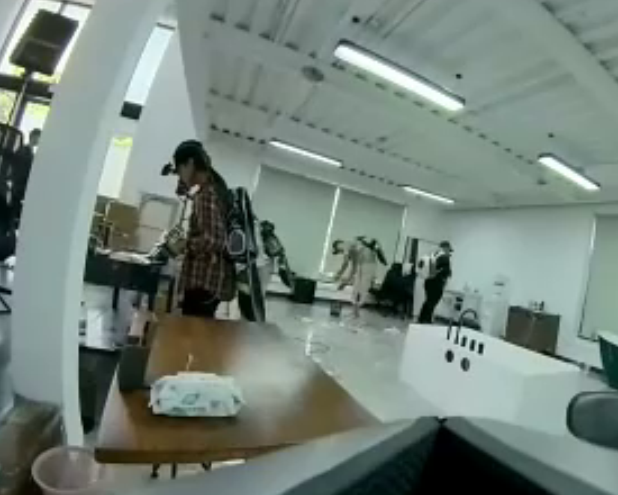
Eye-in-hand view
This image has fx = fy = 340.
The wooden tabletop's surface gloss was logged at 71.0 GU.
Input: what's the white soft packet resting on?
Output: It's resting on the brown wooden table.
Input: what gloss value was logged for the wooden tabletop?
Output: The tabletop's gloss was logged at 71.0 GU.
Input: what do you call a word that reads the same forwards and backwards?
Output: It's called a palindrome.
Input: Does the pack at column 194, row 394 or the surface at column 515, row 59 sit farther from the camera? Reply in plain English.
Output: Probably the surface at column 515, row 59.
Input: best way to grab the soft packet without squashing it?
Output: Grip gently across its sides.
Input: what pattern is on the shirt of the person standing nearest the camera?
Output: It's a plaid check pattern.
